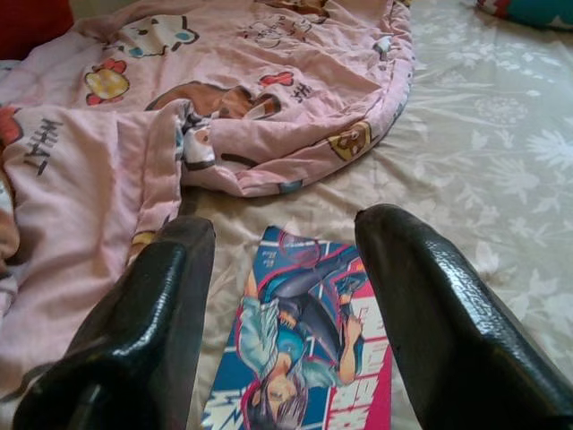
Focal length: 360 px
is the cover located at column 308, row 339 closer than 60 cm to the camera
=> Yes
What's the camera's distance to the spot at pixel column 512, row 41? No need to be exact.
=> About 80 cm
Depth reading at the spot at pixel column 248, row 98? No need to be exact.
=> About 59 cm
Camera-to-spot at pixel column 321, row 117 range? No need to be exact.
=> About 55 cm
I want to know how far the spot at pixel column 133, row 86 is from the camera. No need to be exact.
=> About 61 cm
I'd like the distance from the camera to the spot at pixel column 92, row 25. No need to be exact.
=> About 80 cm
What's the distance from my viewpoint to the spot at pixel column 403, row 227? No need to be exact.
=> About 8 cm
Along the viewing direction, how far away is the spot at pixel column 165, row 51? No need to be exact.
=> About 70 cm
